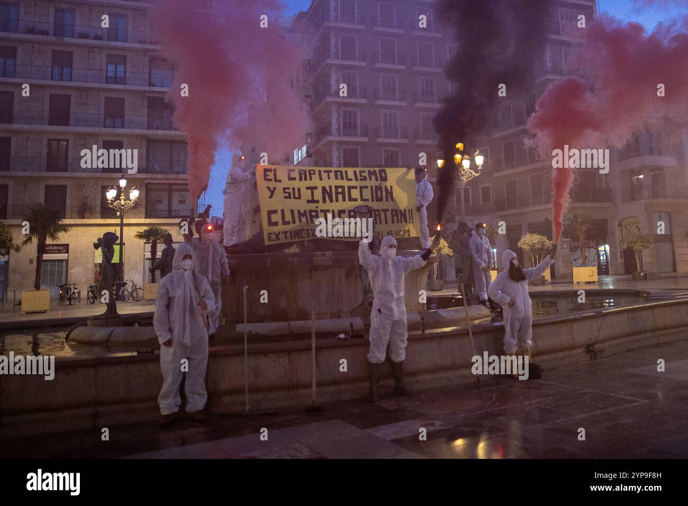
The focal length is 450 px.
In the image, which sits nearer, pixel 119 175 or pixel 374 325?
pixel 374 325

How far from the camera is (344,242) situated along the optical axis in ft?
27.7

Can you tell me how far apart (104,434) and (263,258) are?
366 centimetres

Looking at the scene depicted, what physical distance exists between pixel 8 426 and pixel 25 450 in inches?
20.1

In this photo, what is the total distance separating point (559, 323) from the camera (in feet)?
22.2

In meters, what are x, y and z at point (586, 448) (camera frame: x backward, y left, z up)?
(-3.55, -1.91, -1.53)

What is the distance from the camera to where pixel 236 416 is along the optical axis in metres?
4.82

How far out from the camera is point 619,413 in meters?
4.43

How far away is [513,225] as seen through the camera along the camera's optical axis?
1421 inches

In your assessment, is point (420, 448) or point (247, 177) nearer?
point (420, 448)

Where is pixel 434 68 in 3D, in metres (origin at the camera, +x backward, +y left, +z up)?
(-39.09, -7.80, 15.94)

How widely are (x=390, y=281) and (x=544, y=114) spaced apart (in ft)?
15.9

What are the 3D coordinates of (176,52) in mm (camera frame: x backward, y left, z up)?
(-10727, 3971, 4749)

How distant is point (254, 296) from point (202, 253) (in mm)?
1226

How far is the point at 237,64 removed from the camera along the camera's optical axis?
10.9m

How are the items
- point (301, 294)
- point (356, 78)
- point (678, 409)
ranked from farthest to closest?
point (356, 78) > point (301, 294) > point (678, 409)

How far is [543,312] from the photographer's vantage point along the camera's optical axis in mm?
9945

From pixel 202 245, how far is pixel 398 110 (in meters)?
34.5

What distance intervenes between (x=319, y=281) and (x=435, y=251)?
17998 millimetres

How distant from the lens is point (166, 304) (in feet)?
15.8

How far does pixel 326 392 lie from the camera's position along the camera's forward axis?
531 centimetres
